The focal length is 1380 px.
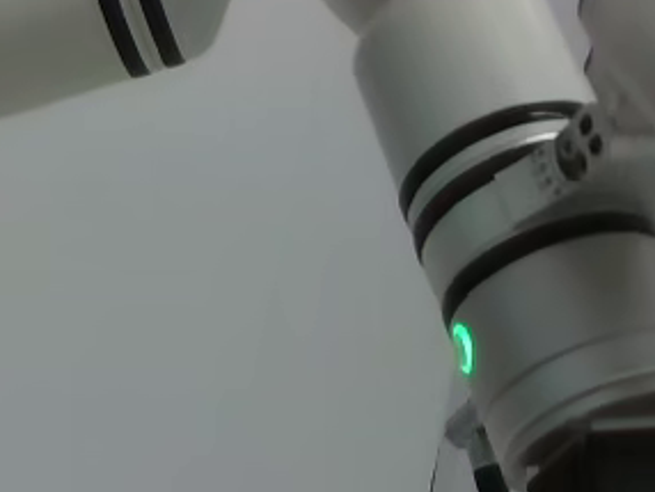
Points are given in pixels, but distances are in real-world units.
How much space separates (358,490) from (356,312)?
0.127m

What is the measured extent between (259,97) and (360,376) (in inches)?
8.20

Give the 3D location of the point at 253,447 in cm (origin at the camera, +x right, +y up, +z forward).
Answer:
(-5.0, -13.8, 94.2)

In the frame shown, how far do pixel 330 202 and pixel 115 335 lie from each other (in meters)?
0.184

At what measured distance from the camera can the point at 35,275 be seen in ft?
2.881

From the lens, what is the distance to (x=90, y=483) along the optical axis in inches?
34.89

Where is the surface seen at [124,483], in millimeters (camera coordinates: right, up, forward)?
(-133, -157, 897)

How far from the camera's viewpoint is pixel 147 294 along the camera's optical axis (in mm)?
912

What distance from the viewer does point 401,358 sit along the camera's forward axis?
99.8 cm

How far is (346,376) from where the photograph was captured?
0.977m

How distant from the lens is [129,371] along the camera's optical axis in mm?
903

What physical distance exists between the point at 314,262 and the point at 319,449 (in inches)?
5.18

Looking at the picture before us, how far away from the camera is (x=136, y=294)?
90.9cm

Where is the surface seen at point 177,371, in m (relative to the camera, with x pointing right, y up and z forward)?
(-0.100, -0.084, 0.919)

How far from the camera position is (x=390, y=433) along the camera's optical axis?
992 mm

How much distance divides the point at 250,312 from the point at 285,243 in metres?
0.054

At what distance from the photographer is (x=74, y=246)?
2.925 feet

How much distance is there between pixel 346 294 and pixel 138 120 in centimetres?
19.2
